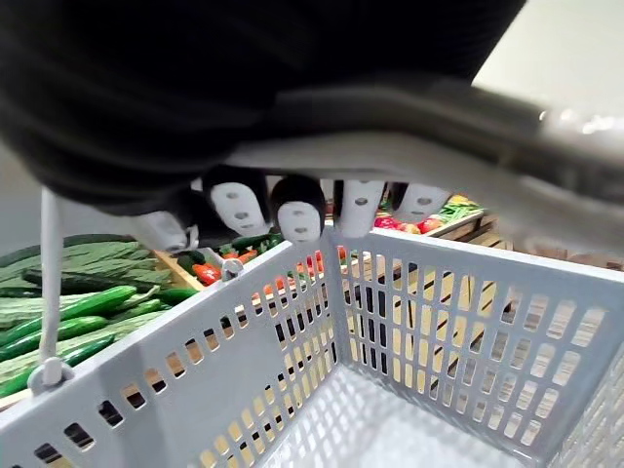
<question>How much distance lies between the spot at (106,378) and the handle seen at (418,146), point to point?
[A] 10.9 inches
[B] 5.2 inches
[C] 7.5 inches
[D] 15.7 inches</question>
<answer>C</answer>
<question>From the camera, how far is the handle seen at (418,146)?
[A] 4.0 inches
[B] 2.4 inches
[C] 1.4 inches</question>
<answer>B</answer>
<question>What depth does the camera see the spot at (479,451) at?
[A] 10.5 inches
[B] 6.0 inches
[C] 18.4 inches</question>
<answer>A</answer>
<question>Give me the depth of the spot at (233,215).
[A] 3.5 inches
[B] 0.4 inches
[C] 0.9 inches
[D] 1.7 inches</question>
<answer>A</answer>
<question>From the spot at (314,311), how far is the spot at (270,341)?
[A] 2.4 inches
[B] 1.1 inches
[C] 5.3 inches</question>
<answer>A</answer>
<question>Say how much deeper the spot at (293,293) sits than the spot at (106,378).
[A] 2.6 inches
[B] 5.3 inches</question>
<answer>B</answer>
